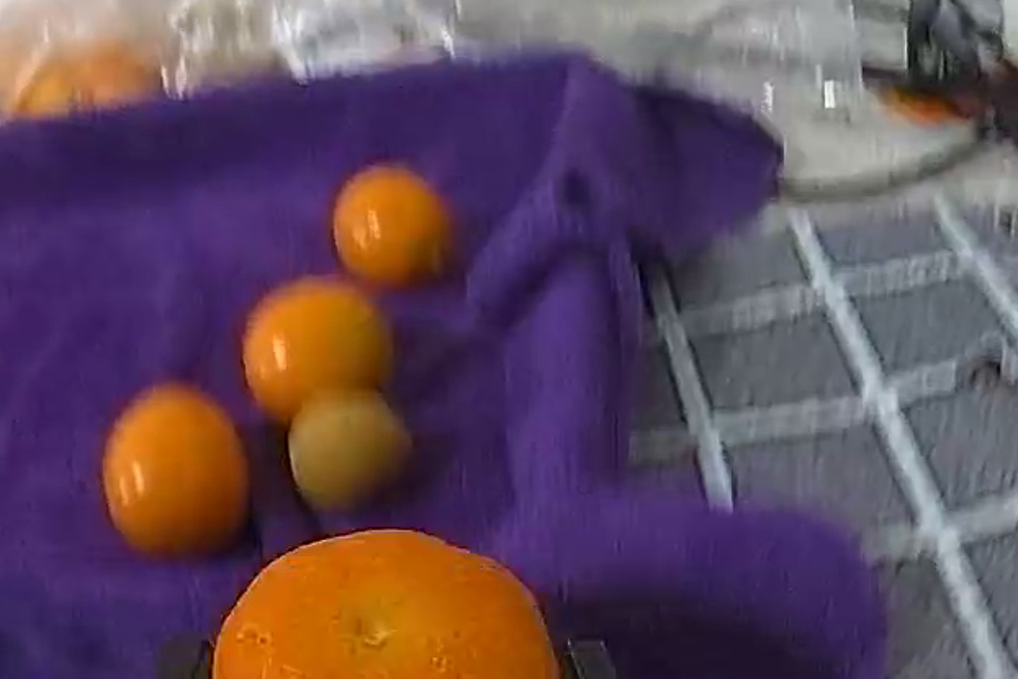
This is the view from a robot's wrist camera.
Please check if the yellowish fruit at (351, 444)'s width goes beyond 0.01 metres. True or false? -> True.
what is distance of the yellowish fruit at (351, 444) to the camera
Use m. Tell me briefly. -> Its depth is about 0.21 metres.
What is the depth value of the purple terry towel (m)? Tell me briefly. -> That's 0.32 metres.
